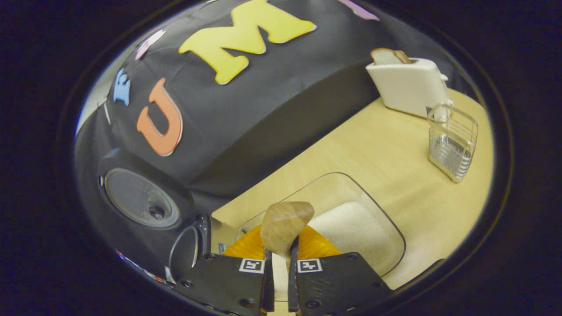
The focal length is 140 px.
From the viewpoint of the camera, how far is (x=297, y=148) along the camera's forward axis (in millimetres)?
495

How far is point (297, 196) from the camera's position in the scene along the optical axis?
1.204 ft

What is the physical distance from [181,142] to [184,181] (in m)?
0.225

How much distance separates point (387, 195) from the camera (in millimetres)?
214

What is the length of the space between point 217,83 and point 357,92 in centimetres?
42.9

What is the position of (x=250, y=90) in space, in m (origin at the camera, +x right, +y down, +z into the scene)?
(-0.079, -0.261, 0.347)

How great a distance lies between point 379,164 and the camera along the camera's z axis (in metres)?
0.266

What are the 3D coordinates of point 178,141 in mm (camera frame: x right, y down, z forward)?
(-389, -134, 457)

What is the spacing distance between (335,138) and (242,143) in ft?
0.995

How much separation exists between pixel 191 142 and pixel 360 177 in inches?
21.75

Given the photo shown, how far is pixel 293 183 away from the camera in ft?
1.359

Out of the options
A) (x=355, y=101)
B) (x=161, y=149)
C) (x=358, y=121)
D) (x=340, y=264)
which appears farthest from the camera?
(x=161, y=149)

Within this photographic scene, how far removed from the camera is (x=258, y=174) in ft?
1.883

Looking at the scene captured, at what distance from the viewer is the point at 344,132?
41.6cm

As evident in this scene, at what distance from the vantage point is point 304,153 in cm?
48.2

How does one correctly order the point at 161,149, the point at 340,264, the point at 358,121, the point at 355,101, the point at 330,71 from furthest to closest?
1. the point at 161,149
2. the point at 358,121
3. the point at 355,101
4. the point at 330,71
5. the point at 340,264

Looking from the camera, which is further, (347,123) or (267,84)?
(347,123)

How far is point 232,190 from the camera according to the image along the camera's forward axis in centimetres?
62.8

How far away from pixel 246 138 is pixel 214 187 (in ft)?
1.052

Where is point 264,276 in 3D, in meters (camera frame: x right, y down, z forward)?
(-0.008, 0.067, 0.060)

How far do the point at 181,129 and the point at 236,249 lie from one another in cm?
53.1

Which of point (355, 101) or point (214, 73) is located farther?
point (355, 101)

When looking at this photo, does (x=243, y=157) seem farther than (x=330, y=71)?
Yes
